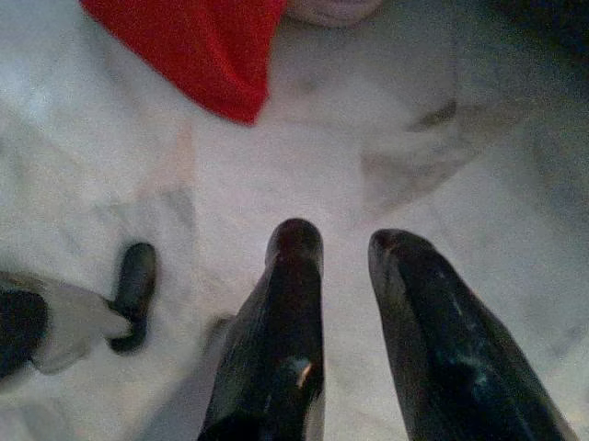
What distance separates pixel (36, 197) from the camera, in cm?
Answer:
64.2
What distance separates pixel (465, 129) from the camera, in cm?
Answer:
65.1
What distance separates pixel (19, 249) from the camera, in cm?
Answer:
64.8
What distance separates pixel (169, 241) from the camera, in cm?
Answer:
63.8
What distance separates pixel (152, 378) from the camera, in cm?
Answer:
63.6
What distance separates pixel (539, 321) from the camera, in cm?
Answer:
64.0
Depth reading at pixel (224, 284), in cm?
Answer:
63.6
